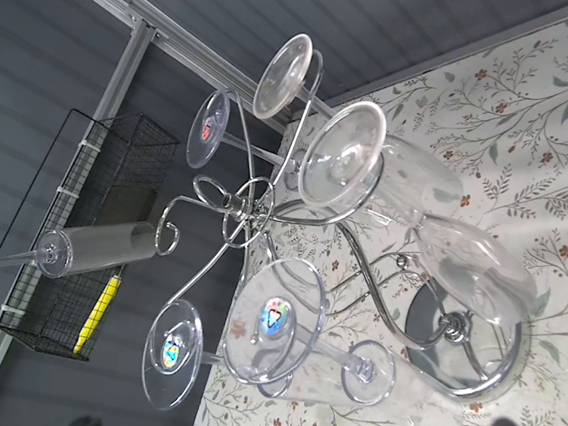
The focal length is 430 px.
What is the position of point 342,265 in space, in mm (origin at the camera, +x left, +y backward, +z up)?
(-95, -709, -79)

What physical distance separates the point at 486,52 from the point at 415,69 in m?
0.147

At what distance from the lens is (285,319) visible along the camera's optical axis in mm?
247

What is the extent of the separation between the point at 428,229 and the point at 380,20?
1.715ft

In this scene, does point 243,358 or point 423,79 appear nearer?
point 243,358

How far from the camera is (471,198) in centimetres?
56.5

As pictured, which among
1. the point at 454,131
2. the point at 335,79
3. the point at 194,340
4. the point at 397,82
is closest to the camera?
the point at 194,340

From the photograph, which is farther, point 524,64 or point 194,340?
point 524,64

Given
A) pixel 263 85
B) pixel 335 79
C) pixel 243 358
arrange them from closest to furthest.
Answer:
1. pixel 243 358
2. pixel 263 85
3. pixel 335 79

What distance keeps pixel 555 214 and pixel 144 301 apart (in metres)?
0.722

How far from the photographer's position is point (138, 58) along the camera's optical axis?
2.833 feet

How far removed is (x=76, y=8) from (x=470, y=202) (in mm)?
777

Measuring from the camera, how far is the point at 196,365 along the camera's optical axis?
0.957ft

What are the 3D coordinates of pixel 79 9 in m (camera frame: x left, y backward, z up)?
(0.392, -0.821, 0.366)

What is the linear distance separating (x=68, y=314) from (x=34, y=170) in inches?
9.54

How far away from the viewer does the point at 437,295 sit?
52.4cm

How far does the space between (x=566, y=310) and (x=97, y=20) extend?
0.890 meters

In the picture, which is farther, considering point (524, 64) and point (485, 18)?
point (485, 18)

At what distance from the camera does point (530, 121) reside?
538 millimetres

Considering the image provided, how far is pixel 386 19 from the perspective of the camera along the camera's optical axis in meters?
0.710

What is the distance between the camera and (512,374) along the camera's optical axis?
440mm

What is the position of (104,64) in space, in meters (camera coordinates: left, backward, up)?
(0.353, -0.844, 0.276)

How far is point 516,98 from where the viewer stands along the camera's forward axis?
56.7 cm
